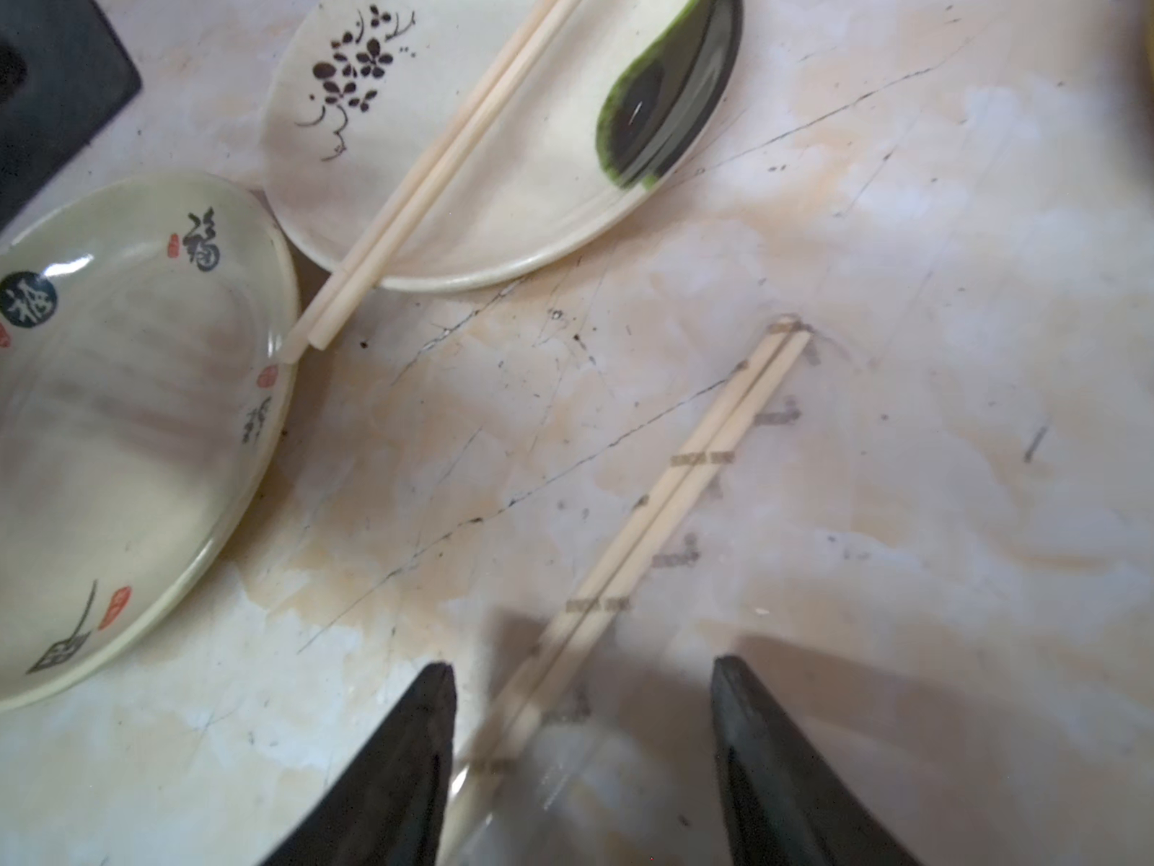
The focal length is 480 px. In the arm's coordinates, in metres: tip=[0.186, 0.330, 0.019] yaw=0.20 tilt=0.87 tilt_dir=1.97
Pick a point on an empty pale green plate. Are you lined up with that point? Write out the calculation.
Empty pale green plate: pixel (68, 418)
Going straight down, the gripper lands at: (590, 696)
Error right in the image ≈ -0.174 m
Error up in the image ≈ 0.071 m
Image right, in the arm's axes = (cos(yaw), sin(yaw)) = (cos(0.20), sin(0.20)) = (0.980, 0.199)
Image up, in the arm's axes = (-sin(yaw), cos(yaw)) = (-0.199, 0.980)
Move = error right * image right + error up * image up = -0.174 * (0.980, 0.199) + 0.071 * (-0.199, 0.980) = (-0.185, 0.035) m
Target = tip + move = (0.186, 0.330) + (-0.185, 0.035) = (0.001, 0.365) m
Length of the move = sqrt((-0.185)^2 + 0.035^2) = 0.188 m
Lined up (within 0.02 m)? 0.188 >= 0.02, so no
